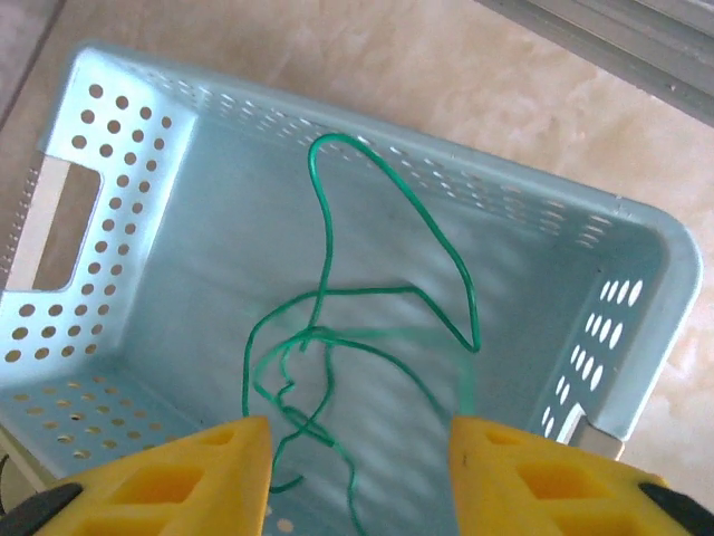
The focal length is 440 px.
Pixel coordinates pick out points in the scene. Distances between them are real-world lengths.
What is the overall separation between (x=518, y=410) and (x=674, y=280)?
4.38 inches

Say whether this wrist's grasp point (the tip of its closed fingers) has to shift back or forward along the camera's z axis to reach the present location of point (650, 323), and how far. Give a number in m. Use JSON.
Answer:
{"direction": "forward", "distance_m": 0.028}

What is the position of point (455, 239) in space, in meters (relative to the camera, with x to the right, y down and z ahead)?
(0.050, -0.017, 0.222)

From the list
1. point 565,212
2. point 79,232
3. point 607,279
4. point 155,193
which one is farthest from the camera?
point 79,232

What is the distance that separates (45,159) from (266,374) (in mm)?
169

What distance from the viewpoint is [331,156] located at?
24.1cm

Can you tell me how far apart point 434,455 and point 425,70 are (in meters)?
0.204

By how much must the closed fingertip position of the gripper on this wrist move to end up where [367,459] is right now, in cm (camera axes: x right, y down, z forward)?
(0.5, 6.6, 14.5)

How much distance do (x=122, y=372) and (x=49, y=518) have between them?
0.283 metres

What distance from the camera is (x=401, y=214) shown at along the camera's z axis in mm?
234

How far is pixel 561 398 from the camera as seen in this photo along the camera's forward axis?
0.571 ft

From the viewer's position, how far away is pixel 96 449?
0.236 metres

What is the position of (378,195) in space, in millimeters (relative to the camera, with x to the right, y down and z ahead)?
(12, -41, 238)

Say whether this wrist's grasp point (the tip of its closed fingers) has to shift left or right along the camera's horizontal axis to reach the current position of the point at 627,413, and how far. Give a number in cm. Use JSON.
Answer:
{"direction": "right", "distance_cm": 7.6}

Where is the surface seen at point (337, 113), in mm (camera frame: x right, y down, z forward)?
(-8, -61, 168)

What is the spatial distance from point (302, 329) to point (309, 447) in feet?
0.221

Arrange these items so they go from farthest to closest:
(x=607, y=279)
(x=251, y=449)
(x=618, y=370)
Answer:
(x=607, y=279) → (x=618, y=370) → (x=251, y=449)

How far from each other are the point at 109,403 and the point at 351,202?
19.7 centimetres

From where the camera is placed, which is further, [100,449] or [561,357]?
[100,449]

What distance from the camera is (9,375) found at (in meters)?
0.252

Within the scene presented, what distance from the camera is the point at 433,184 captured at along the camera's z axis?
202 mm

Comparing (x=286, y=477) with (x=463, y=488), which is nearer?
(x=463, y=488)

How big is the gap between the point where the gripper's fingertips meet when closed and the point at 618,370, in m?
0.081

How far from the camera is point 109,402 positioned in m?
0.275

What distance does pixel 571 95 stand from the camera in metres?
0.210

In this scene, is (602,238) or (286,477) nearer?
(602,238)

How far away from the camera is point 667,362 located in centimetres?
19.0
